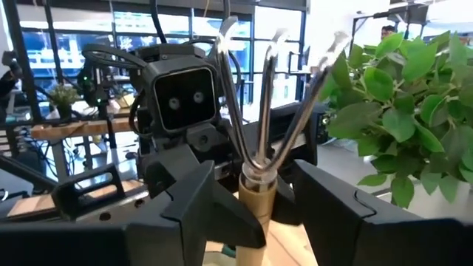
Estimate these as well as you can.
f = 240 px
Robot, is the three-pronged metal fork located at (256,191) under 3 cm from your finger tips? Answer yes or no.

yes

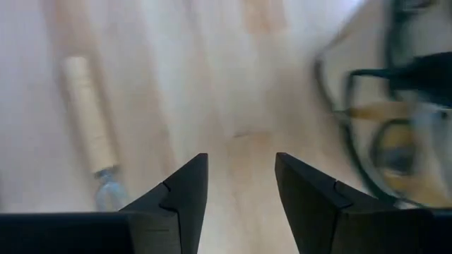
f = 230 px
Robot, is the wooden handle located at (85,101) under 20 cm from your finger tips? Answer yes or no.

yes

